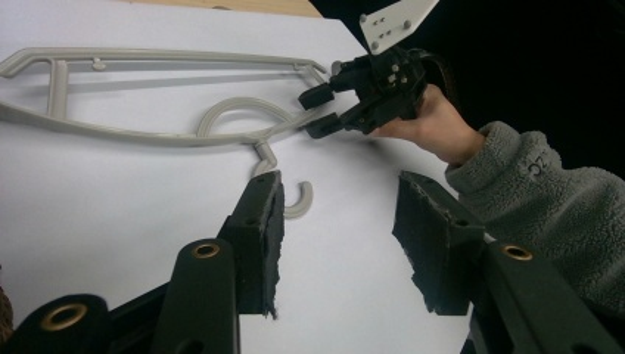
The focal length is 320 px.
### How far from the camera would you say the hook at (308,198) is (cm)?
32 cm.

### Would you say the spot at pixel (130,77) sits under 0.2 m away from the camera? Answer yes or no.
No.

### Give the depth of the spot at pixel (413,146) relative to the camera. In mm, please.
505 mm.

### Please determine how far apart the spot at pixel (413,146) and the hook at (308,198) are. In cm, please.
26 cm.

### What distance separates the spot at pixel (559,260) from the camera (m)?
0.32 m.

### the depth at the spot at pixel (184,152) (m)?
0.28 m.

